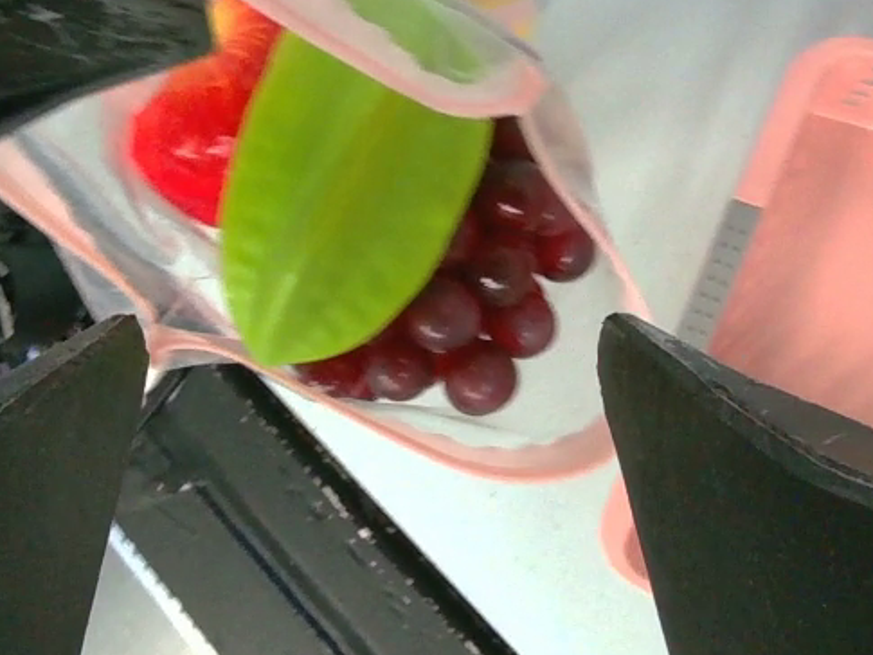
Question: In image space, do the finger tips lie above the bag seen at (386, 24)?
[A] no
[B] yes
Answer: A

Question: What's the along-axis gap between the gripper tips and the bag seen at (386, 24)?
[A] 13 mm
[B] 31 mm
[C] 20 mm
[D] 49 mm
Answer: D

